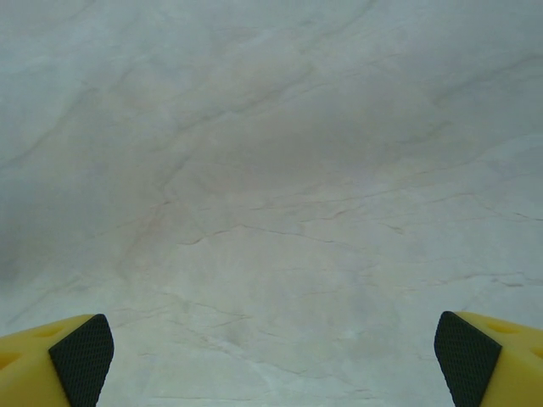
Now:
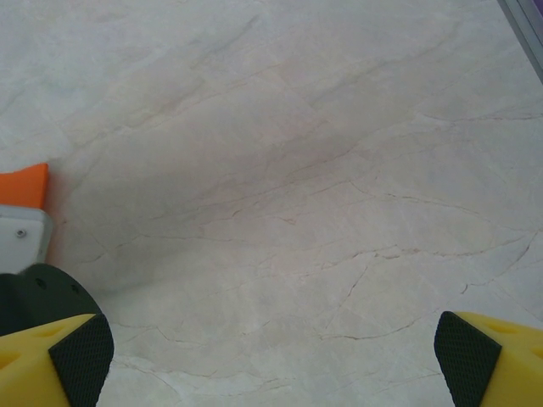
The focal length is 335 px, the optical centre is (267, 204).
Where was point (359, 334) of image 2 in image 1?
hidden
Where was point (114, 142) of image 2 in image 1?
[218, 127]
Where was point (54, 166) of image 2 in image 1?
[159, 147]
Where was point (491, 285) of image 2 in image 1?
out of view
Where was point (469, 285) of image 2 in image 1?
out of view
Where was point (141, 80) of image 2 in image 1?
[247, 63]
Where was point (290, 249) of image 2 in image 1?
[395, 260]
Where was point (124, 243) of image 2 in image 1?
[222, 231]
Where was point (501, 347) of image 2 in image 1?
on the gripper
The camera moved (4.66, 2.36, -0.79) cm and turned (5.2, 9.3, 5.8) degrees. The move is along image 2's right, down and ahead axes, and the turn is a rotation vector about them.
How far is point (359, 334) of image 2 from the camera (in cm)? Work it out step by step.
Match in image 1: hidden, so can't triangulate
Estimated depth ~ 27.1 cm
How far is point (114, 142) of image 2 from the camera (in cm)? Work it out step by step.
Match in image 1: (218, 127)
Lens distortion: small
Corrected for the turn = (218, 127) rotated by (-5.2, -9.3, -5.8) degrees = (156, 164)
Shift in x = 156 - 114 = 42 px
Pixels from centre = 156 - 267 = -111 px
Depth = (focal length * move right - pixels from centre * move ahead) / shift = (335 * 4.66 - (-111) * (-0.79)) / 42 = (1561.1 - 87.69) / 42 = 1473.41 / 42 = 35.1 cm
